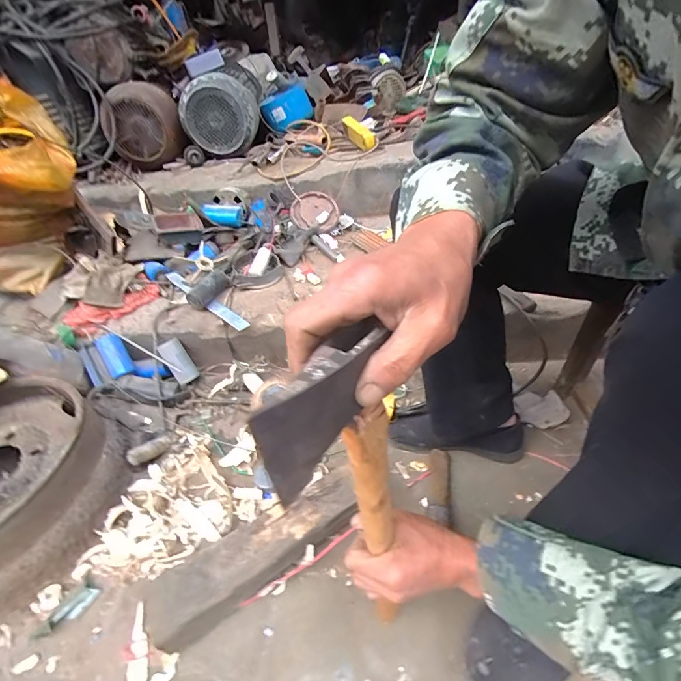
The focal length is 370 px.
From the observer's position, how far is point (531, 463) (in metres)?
0.68

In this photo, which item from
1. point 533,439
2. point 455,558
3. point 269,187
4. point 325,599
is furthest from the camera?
point 269,187

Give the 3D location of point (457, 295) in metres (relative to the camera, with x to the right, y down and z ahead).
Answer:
(0.069, -0.026, 0.218)

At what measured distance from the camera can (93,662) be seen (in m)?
0.52

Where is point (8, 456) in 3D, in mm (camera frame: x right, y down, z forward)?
(-724, 252, 803)

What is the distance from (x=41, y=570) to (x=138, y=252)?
76.8 centimetres

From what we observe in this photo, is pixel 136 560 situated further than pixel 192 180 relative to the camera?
No

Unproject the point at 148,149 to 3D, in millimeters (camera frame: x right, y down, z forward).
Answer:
(-720, -718, 1382)

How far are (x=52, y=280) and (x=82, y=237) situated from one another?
167 millimetres

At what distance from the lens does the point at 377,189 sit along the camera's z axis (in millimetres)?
1183

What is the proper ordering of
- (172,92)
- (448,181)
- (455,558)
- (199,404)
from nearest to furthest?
(448,181) → (455,558) → (199,404) → (172,92)

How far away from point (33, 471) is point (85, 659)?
0.32 meters

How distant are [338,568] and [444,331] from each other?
0.51 meters

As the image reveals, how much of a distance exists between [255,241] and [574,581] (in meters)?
0.96

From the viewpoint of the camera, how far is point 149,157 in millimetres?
1387

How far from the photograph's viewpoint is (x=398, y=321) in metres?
0.22

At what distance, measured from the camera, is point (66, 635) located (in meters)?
0.54

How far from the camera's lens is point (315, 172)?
117.7 cm

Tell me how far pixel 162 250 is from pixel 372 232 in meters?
0.61

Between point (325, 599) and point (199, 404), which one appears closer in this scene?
point (325, 599)

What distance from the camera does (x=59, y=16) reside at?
1232 millimetres

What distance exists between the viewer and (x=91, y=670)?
20.03 inches

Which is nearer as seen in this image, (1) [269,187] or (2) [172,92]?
(1) [269,187]
